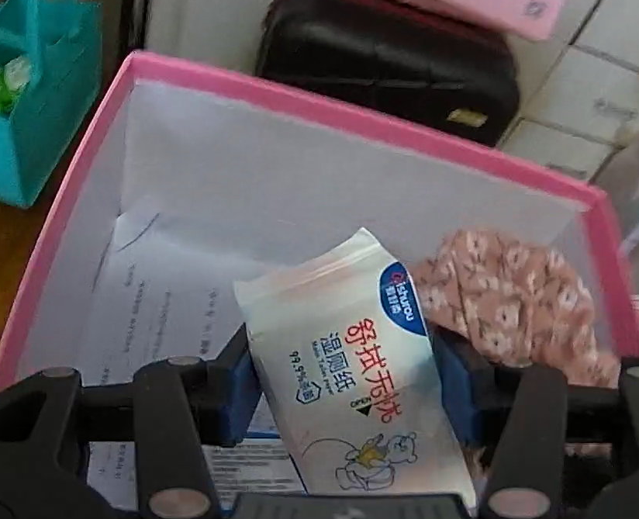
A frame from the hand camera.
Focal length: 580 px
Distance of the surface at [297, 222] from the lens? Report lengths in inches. 9.9 in
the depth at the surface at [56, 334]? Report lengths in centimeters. 17.0 cm
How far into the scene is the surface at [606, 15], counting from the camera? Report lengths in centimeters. 81.1 cm
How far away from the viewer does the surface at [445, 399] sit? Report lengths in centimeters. 12.5 cm
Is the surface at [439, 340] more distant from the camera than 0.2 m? no
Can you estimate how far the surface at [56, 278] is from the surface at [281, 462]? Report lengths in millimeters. 109 mm
